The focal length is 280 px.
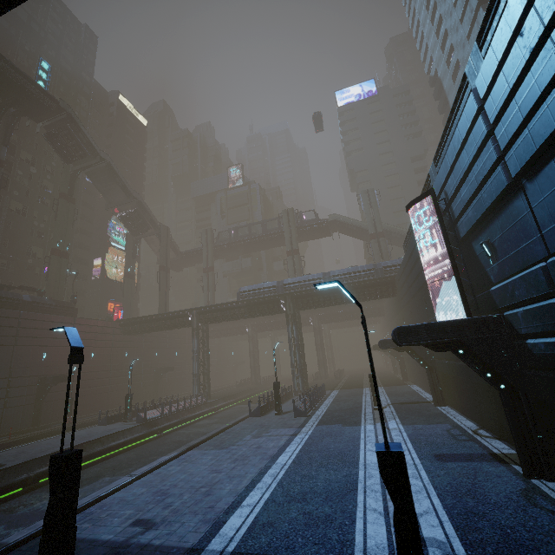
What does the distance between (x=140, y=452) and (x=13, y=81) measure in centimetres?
4303

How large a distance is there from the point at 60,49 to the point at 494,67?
7619 centimetres

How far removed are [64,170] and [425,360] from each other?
176 feet

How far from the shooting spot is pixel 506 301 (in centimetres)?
912

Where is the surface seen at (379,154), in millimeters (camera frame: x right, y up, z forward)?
(23523, 28328, 64062)

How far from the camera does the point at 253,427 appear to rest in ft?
62.1

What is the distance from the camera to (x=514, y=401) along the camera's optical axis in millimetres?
8945

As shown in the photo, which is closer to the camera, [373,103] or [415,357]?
[415,357]

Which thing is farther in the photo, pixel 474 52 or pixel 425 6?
pixel 425 6

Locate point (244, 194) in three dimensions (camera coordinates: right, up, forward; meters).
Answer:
(-8.27, 21.06, 70.56)

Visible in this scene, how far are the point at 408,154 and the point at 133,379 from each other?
2733 inches

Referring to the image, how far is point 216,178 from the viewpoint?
257ft

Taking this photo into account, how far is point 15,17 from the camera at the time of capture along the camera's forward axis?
44.9m

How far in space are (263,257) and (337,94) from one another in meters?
46.4

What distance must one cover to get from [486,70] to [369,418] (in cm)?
1818

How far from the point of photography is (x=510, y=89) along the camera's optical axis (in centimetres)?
714

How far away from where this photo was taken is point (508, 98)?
7340 millimetres

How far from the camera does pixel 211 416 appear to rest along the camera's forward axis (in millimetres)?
31031

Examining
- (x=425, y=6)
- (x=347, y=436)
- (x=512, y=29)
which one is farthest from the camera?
(x=425, y=6)

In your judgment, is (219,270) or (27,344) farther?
(219,270)

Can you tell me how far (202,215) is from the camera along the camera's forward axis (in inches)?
3078

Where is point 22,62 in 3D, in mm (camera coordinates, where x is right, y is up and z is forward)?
(-41960, 35264, 45594)

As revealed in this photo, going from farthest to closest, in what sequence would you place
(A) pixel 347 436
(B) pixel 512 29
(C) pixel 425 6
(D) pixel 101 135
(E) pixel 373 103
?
1. (E) pixel 373 103
2. (D) pixel 101 135
3. (C) pixel 425 6
4. (A) pixel 347 436
5. (B) pixel 512 29
